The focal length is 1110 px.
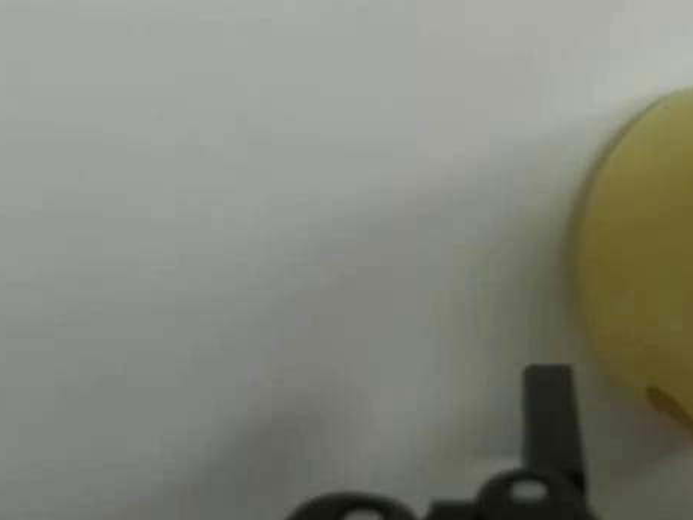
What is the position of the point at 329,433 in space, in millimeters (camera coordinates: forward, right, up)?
(244, -3, -38)

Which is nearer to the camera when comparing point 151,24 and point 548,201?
point 151,24

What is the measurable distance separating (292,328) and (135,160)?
1.83 inches

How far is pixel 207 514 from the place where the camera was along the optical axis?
0.240 meters

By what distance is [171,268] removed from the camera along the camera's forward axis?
23.0 cm

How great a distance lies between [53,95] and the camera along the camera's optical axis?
22.0cm

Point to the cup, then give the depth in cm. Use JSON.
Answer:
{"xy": [681, 210], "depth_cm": 20.3}

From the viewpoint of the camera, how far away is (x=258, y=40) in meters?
0.227

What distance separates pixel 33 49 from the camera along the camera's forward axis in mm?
217

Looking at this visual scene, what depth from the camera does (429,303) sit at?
0.807ft

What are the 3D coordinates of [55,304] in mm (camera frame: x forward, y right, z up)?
(226, -55, -9)

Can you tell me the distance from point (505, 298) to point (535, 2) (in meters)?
0.066

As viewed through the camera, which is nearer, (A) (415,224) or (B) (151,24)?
(B) (151,24)

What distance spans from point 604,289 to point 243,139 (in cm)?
8.1

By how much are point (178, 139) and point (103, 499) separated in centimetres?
7.5

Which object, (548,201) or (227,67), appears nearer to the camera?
(227,67)

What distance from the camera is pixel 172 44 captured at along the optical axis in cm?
22.3

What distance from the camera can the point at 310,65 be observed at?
0.758 feet
